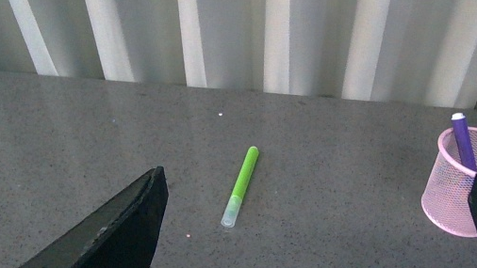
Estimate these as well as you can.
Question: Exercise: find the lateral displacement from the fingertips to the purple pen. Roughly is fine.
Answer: Right by 20 centimeters.

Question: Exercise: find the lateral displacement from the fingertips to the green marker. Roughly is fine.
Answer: Left by 7 centimeters.

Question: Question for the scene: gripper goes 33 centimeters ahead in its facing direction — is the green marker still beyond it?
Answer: No.

